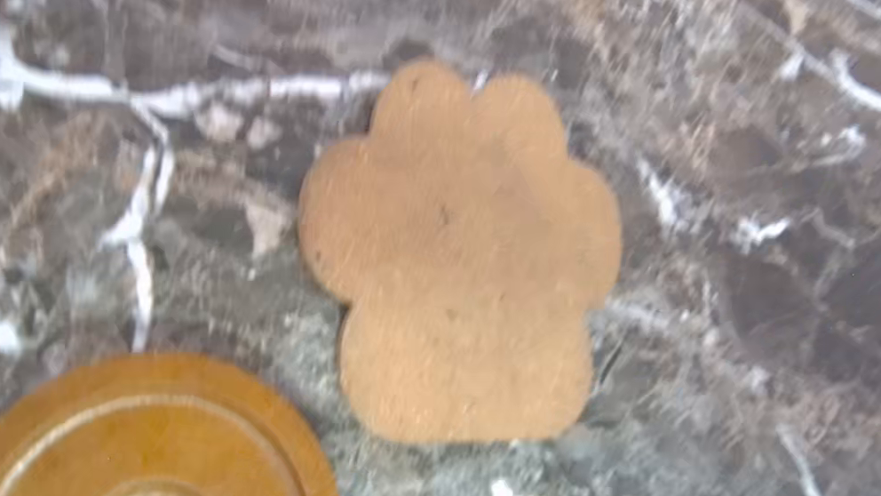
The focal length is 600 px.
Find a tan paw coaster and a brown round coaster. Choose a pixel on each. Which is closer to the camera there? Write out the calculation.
Tan paw coaster: at (456, 225), depth ≈ 20.4 cm
Brown round coaster: at (154, 461), depth ≈ 16.7 cm
Comparison: 16.7 < 20.4
Closer: brown round coaster
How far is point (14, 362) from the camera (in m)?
0.17
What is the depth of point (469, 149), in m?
0.21
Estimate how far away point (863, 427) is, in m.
0.25
